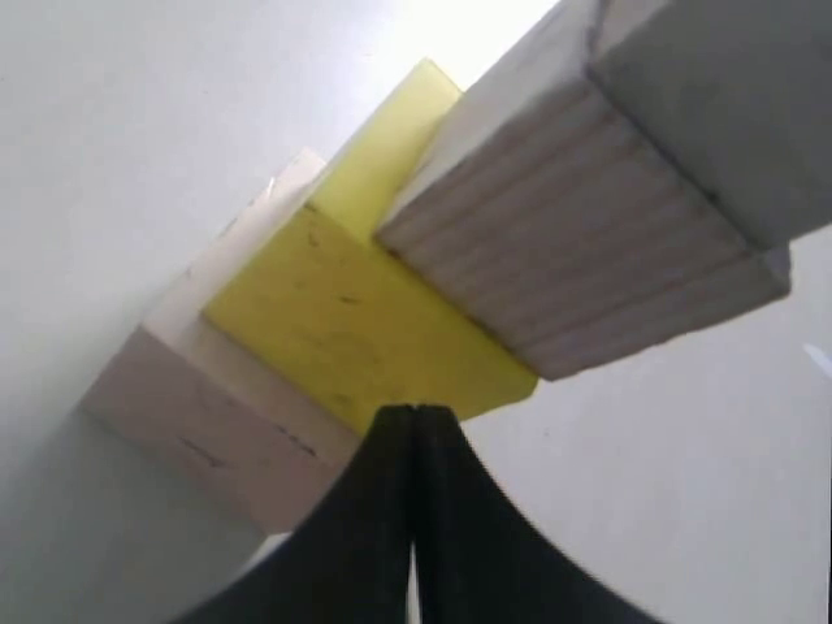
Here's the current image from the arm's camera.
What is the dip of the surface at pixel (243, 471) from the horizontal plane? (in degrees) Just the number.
89
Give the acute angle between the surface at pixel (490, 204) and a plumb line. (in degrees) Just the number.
2
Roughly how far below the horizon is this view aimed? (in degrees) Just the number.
49
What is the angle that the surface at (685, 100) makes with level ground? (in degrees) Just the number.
86
